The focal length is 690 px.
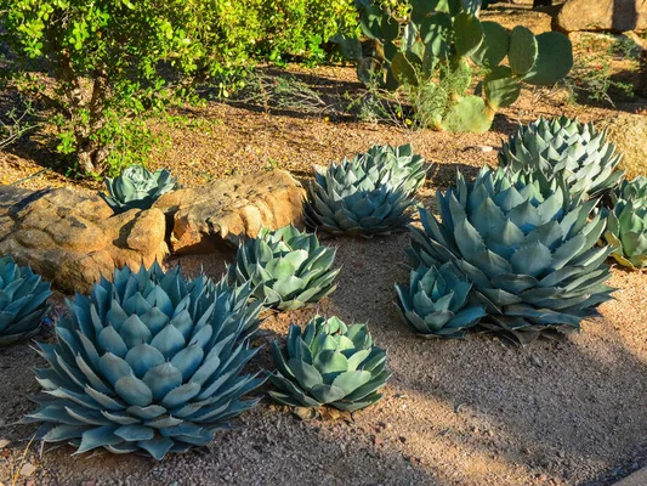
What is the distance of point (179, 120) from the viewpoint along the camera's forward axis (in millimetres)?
5834

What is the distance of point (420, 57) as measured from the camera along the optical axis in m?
6.71

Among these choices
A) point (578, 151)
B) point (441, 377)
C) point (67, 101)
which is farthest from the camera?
point (67, 101)

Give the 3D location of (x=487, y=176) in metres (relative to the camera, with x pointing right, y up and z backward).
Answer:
(0.85, 0.34, -3.63)

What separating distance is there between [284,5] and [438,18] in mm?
2108

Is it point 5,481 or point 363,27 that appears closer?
point 5,481

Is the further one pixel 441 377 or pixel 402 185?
pixel 402 185

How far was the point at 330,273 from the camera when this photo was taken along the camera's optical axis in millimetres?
3517

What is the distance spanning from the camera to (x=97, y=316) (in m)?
2.58

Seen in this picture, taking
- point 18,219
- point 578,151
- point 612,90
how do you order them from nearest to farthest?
point 18,219, point 578,151, point 612,90

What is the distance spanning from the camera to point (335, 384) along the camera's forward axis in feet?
9.07

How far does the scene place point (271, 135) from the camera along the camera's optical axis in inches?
269

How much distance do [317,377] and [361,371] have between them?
174mm

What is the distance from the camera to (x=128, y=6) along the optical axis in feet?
14.9

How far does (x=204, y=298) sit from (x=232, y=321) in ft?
0.52

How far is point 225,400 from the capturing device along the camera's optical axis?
2.67 meters

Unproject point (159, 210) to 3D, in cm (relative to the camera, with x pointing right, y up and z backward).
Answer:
(-93, 18, -391)

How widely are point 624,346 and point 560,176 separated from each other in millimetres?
944

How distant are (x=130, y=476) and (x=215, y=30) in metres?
3.56

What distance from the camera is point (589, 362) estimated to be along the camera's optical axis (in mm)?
3476

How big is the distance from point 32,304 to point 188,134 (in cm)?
393

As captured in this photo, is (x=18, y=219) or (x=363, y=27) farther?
(x=363, y=27)

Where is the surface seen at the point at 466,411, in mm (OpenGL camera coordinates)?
(632, -742, -3075)
